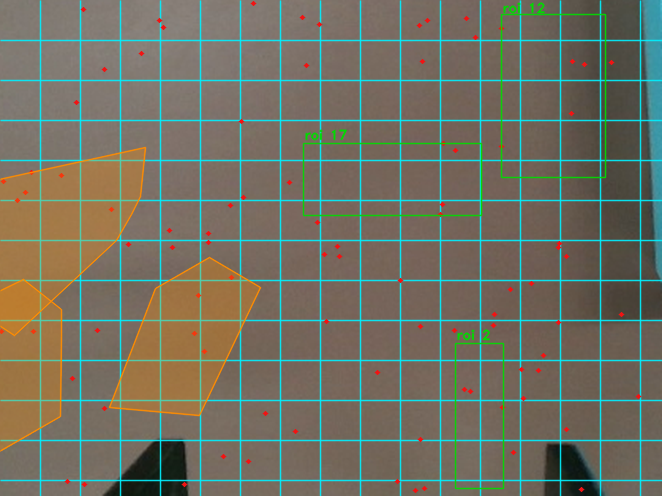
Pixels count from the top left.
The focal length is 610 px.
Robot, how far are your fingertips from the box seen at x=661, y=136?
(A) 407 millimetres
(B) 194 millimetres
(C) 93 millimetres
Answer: (A)
